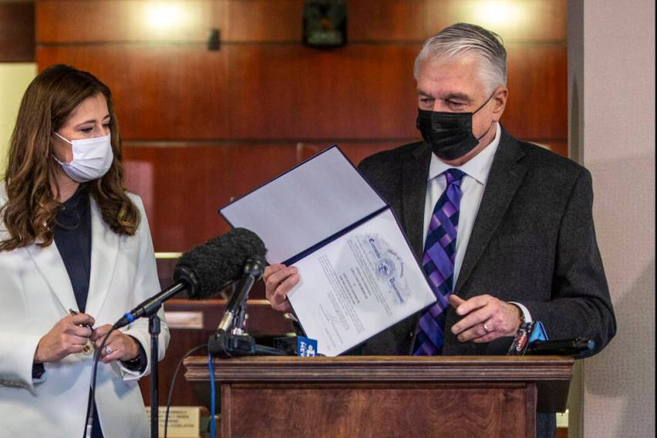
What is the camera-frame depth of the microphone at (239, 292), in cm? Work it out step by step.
Opposite edges: (260, 258), (231, 333)
Physical size across the view ≈ 15.1 cm
Apparent size = √((260 − 231)² + (333 − 258)²) = 80 px
Focal length ≈ 2110 px
Distance from the camera = focal length × physical size ÷ apparent size = 2110 × 15.1 ÷ 80 = 398.3 cm
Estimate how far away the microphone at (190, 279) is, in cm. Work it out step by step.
Opposite edges: (113, 325), (266, 248)
Physical size across the view ≈ 32.2 cm
Apparent size = √((266 − 113)² + (325 − 248)²) = 171 px
Distance from the camera = focal length × physical size ÷ apparent size = 2110 × 32.2 ÷ 171 = 397.3 cm
